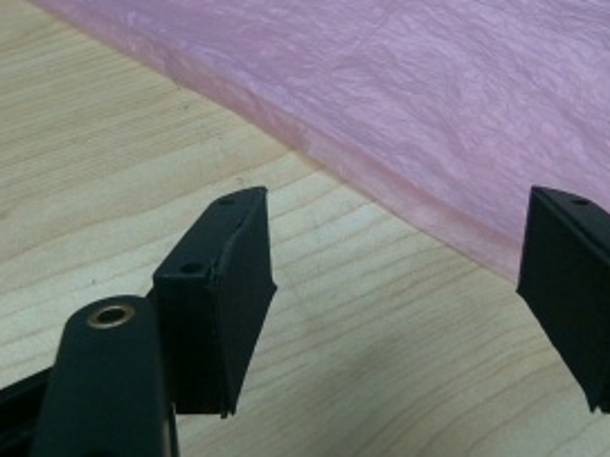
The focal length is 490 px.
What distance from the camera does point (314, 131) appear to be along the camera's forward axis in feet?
0.574

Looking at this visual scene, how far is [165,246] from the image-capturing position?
154 millimetres

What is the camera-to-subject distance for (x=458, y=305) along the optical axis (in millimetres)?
139

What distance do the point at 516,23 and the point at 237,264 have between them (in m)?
0.185

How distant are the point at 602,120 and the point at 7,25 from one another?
239 mm

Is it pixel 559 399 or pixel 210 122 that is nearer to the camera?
pixel 559 399

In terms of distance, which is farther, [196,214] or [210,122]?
[210,122]

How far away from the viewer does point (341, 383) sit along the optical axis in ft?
0.427

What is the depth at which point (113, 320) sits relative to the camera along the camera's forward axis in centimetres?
7.4

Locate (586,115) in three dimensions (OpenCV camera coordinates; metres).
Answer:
(0.107, -0.043, 0.174)

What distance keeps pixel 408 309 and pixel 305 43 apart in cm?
11.9

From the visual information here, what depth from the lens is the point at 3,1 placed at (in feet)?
0.717

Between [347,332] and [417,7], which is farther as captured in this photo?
[417,7]

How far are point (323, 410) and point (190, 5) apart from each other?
175mm

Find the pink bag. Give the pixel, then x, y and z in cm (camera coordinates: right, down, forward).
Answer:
[559,93], at (10.0, -5.3, 18.1)

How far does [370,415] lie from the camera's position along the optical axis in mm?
126

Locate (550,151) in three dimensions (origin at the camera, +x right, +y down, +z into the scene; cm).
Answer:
(8.8, -2.8, 16.7)

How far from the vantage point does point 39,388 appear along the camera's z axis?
0.228 ft
